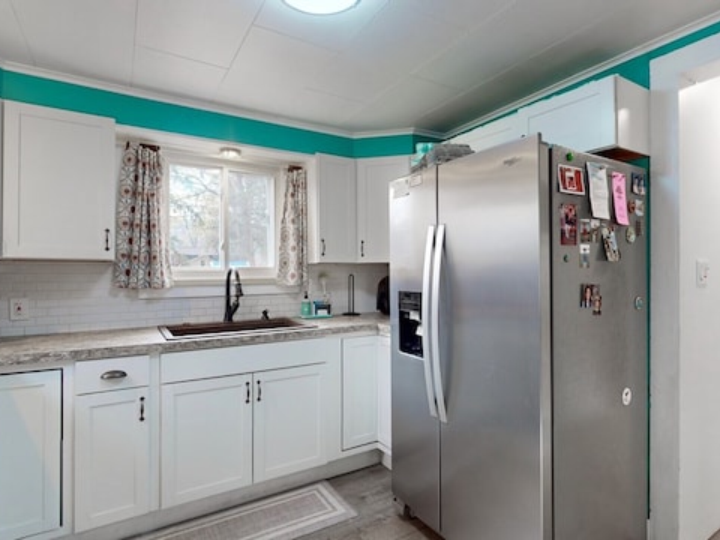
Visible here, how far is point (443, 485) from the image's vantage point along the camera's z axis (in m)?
1.86

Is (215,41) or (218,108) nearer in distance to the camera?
(215,41)

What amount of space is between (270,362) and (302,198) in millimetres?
1315

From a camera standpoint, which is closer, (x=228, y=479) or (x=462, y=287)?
(x=462, y=287)

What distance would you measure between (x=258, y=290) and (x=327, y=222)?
70cm

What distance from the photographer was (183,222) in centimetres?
281

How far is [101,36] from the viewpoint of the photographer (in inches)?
72.9

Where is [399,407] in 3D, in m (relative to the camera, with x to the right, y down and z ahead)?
(0.21, 0.72, 2.15)

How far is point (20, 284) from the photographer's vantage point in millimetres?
2260

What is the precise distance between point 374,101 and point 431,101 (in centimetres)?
36

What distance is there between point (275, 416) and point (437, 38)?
2.12m

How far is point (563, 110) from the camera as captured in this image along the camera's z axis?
6.35ft

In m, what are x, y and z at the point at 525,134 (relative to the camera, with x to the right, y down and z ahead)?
(0.86, -0.70, 2.12)

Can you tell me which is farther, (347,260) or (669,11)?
(347,260)

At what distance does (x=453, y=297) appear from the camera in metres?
1.76

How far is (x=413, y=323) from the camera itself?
2061 millimetres

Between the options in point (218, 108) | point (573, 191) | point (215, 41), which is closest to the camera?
point (573, 191)

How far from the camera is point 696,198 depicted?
73.6 inches

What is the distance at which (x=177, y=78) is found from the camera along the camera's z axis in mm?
2264

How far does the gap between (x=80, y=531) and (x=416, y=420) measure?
163 cm

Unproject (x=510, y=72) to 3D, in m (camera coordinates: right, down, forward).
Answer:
(0.81, -1.06, 2.20)

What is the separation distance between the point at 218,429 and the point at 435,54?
87.4 inches

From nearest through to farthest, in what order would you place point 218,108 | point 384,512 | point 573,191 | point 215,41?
point 573,191 < point 215,41 < point 384,512 < point 218,108
